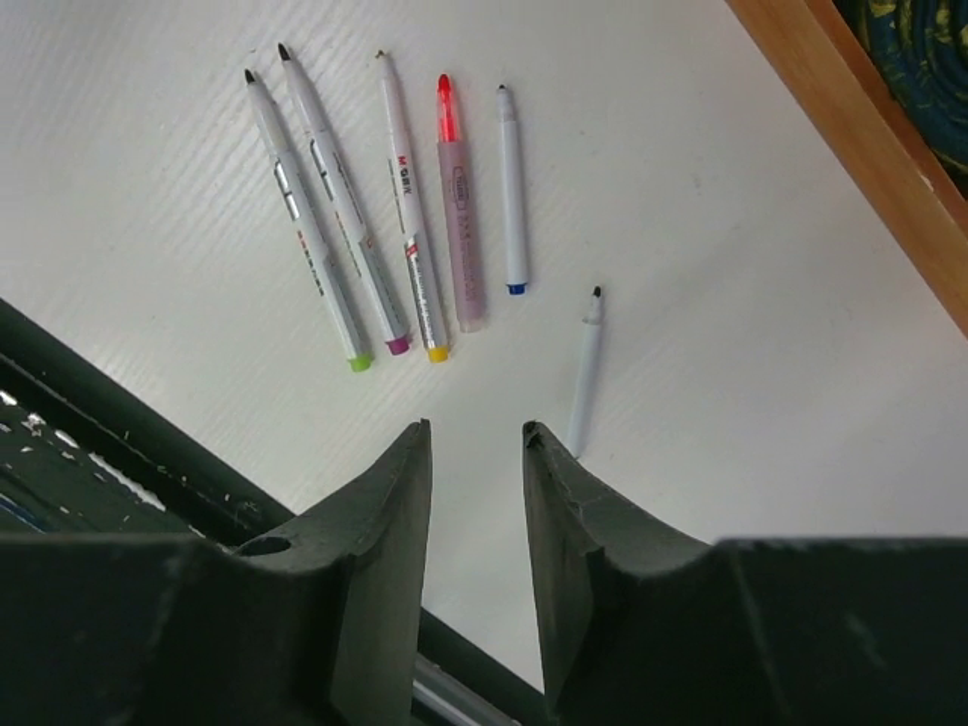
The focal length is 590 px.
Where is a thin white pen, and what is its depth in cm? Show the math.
Location: (266, 120)
Edges: (246, 69), (361, 369)
Span in pixels = sqrt((361 - 246)**2 + (369 - 69)**2) = 321 px
Actual span ~ 13.2 cm
Distance = focal length * actual span / span in pixels = 590 * 13.2 / 321 = 24.3 cm
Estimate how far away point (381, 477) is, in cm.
10.5
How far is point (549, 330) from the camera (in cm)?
26.9
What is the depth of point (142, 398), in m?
0.296
